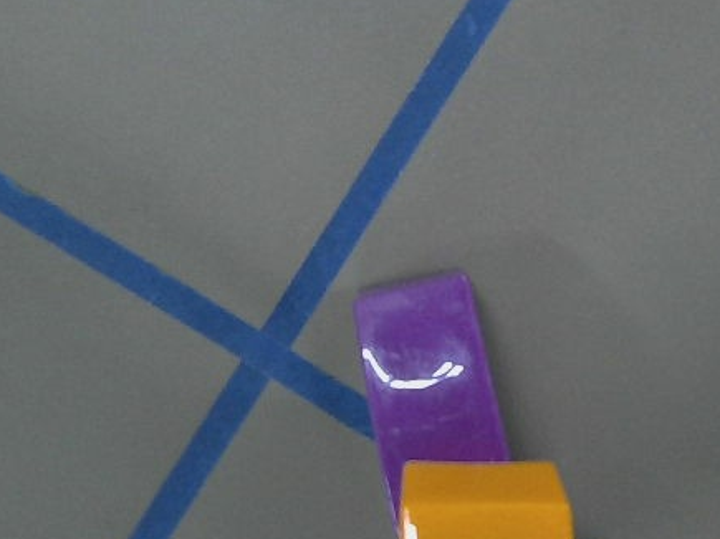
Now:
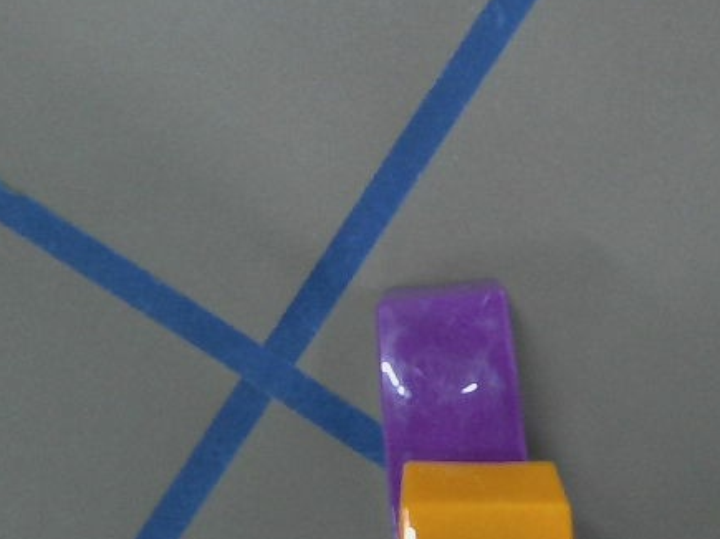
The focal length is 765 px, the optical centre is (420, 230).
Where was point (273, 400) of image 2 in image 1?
[271, 381]
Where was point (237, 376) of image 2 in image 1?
[237, 359]
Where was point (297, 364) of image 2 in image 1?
[292, 347]
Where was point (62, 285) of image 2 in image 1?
[74, 278]
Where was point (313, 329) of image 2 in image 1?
[306, 315]
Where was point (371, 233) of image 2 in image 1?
[358, 226]
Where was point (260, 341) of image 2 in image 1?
[258, 326]
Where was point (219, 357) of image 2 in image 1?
[220, 342]
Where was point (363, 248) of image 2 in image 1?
[350, 240]
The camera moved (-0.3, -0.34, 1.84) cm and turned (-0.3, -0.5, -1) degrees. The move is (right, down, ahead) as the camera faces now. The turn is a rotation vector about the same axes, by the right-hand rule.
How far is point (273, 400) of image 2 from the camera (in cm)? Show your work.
Same point in image 1: (271, 381)
Lens distortion: small
Corrected for the turn = (271, 381) rotated by (0.3, 0.5, 1) degrees = (275, 374)
Shift in y = 374 - 400 = -26 px
Pixels from centre = 374 - 230 = 144 px
Depth = (focal length * move down - pixels from centre * move ahead) / shift = (765 * (-0.34) - 144 * 1.84) / (-26) = (-260.1 - 264.96) / (-26) = -525.06 / (-26) = 20.2 cm
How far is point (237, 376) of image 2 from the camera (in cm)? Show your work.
Same point in image 1: (237, 359)
Lens distortion: small
Corrected for the turn = (237, 359) rotated by (0.3, 0.5, 1) degrees = (242, 351)
Shift in y = 351 - 376 = -25 px
Pixels from centre = 351 - 230 = 121 px
Depth = (focal length * move down - pixels from centre * move ahead) / shift = (765 * (-0.34) - 121 * 1.84) / (-25) = (-260.1 - 222.64) / (-25) = -482.74 / (-25) = 19.3 cm
